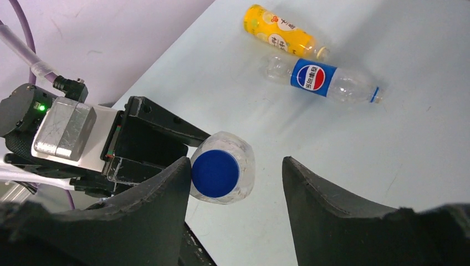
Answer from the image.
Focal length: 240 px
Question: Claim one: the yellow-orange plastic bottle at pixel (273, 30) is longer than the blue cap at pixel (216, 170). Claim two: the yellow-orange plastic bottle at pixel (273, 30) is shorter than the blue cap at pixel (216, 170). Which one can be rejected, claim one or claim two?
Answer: claim two

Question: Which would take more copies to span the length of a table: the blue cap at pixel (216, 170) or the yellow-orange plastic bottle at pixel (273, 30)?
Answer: the blue cap

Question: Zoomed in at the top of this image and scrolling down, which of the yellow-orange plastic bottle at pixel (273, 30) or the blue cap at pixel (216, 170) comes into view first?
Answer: the yellow-orange plastic bottle

